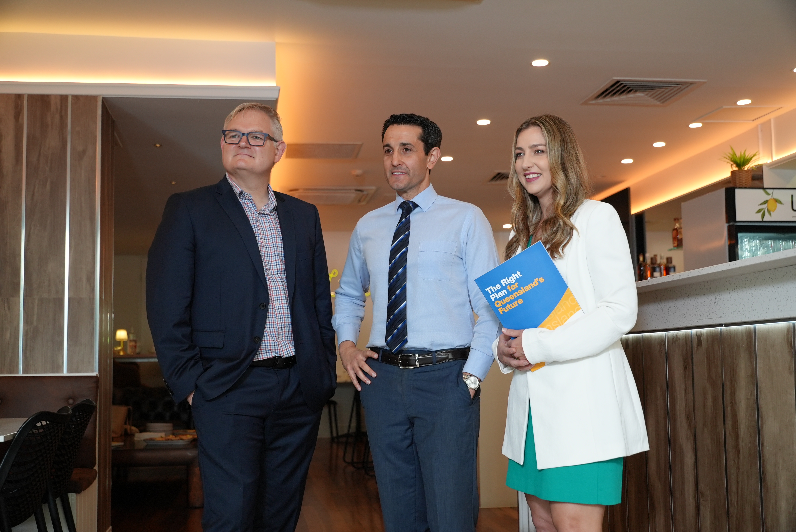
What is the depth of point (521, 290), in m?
2.53
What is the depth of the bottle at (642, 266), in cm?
878.5
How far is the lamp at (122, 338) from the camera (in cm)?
965.1
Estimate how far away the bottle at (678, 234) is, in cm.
876.6
